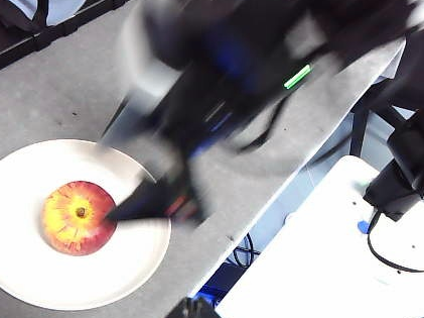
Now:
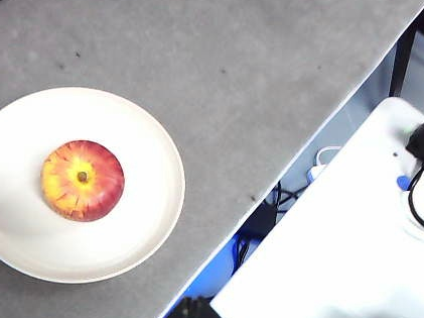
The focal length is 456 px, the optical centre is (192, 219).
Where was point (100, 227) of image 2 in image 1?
[94, 260]
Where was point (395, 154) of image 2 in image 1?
[354, 203]
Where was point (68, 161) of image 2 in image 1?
[69, 197]
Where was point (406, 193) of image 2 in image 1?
[365, 235]
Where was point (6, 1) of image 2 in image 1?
[11, 68]
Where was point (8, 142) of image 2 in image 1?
[11, 185]
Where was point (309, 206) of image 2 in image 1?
[281, 248]
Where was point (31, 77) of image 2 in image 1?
[32, 131]
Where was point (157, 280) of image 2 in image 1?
[146, 310]
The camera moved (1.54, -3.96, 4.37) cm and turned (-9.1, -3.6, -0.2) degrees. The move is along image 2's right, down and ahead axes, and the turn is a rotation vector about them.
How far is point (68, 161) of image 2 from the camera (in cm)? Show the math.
In image 1: (69, 197)
Lens distortion: small
Without the rotation = (69, 197) rotated by (9.1, 3.6, 0.2) degrees = (97, 124)
Shift in y = 124 − 161 = -37 px
Pixels from centre = 124 − 219 = -95 px
Depth = (focal length × move down − pixels from centre × move ahead) / shift = (456 × (-3.96) − (-95) × 4.37) / (-37) = (-1805.76 − (-415.15)) / (-37) = -1390.61 / (-37) = 37.6 cm
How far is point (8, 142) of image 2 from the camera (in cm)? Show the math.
In image 1: (11, 185)
Lens distortion: small
Without the rotation = (11, 185) rotated by (9.1, 3.6, 0.2) degrees = (40, 112)
Shift in x = 40 − 8 = 32 px
Pixels from centre = 40 − 192 = -152 px
Depth = (focal length × move right − pixels from centre × move ahead) / shift = (456 × 1.54 − (-152) × 4.37) / 32 = (702.24 − (-664.24)) / 32 = 1366.48 / 32 = 42.7 cm
